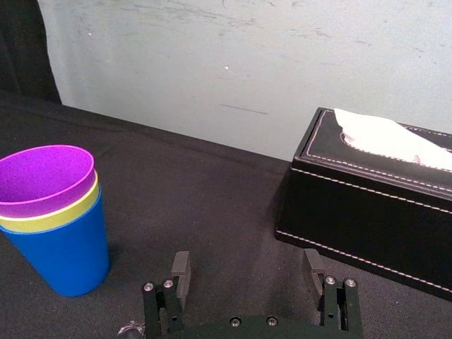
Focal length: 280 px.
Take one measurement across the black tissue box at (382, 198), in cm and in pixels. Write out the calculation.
Actual size ≈ 10.0 cm
Edges: (359, 266), (397, 159)
Apparent size = √((397 − 359)² + (266 − 159)²) = 114 px
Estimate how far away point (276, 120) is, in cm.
64.0
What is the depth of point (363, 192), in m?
0.211
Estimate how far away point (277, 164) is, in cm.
38.6
